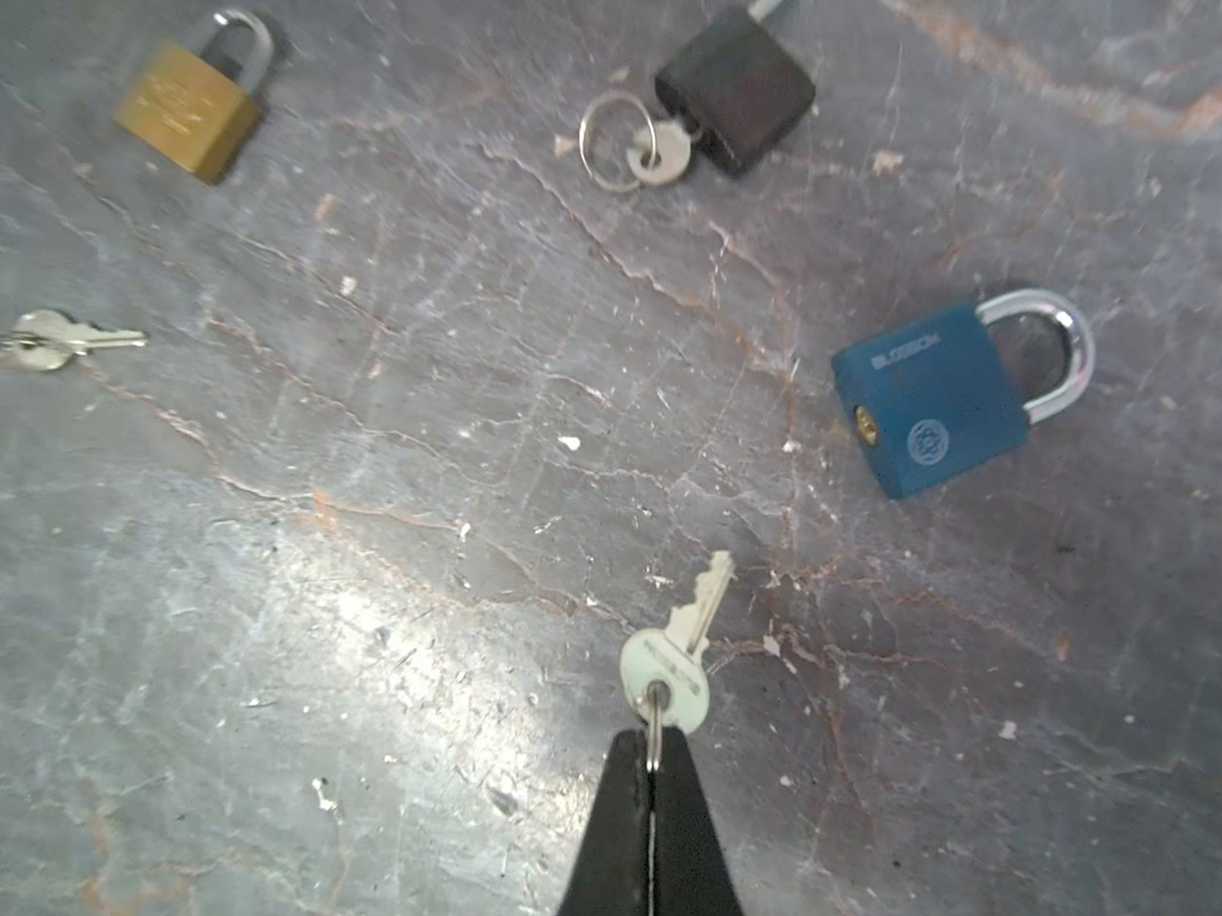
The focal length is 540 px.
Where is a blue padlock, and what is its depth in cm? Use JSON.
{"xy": [936, 400], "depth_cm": 13.1}
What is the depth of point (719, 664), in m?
0.14
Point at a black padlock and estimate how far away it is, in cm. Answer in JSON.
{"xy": [735, 86], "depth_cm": 14.0}
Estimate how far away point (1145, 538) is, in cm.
14.4
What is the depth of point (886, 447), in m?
0.13
